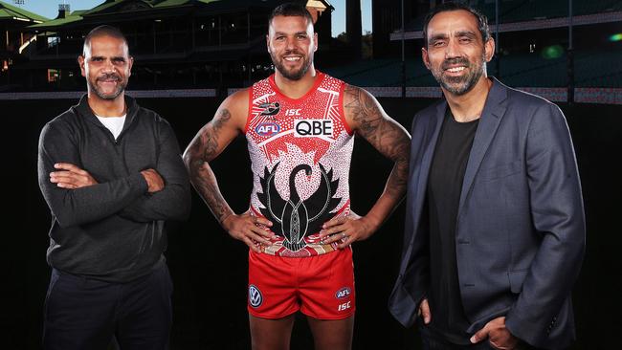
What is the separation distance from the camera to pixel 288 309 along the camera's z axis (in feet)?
10.8

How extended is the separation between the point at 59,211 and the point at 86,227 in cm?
16

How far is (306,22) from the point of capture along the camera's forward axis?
10.3 ft

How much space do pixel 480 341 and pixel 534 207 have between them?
584mm

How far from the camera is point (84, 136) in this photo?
2844mm

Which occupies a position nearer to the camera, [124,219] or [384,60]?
[124,219]

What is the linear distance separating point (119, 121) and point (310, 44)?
1070 mm

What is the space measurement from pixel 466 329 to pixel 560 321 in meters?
0.36

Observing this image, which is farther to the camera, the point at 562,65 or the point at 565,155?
the point at 562,65

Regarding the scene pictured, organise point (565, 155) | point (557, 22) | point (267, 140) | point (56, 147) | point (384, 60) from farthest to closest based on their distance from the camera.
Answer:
point (384, 60), point (557, 22), point (267, 140), point (56, 147), point (565, 155)

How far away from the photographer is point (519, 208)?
7.30ft

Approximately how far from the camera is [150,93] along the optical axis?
119ft

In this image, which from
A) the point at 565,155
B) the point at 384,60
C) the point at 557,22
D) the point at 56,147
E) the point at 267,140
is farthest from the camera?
the point at 384,60

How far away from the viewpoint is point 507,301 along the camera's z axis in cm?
230

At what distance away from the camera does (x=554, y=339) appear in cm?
220

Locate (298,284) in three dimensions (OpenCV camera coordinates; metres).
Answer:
(-0.07, 0.60, 3.26)

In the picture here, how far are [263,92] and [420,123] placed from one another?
106 centimetres

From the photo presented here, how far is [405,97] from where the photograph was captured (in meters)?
25.5

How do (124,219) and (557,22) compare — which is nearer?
(124,219)

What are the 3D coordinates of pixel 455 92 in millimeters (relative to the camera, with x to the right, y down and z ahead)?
(590, -339, 2426)

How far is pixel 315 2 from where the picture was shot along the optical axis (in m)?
40.8

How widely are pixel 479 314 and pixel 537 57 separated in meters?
27.5

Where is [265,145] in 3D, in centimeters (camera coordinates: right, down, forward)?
(-25, -16, 326)
